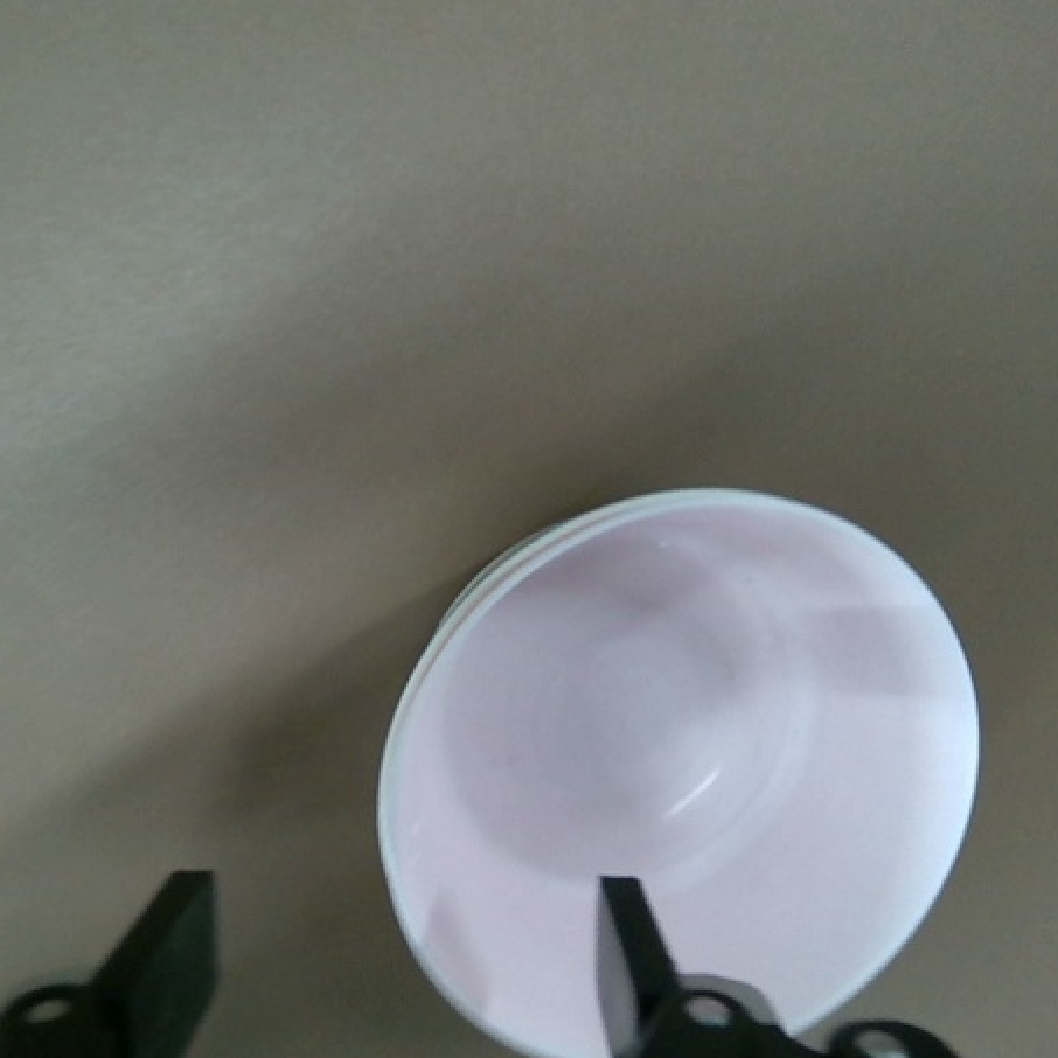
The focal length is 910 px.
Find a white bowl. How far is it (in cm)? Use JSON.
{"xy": [701, 694], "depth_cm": 22.4}
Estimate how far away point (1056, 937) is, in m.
0.266
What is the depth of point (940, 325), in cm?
22.1
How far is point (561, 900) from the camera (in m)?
0.218
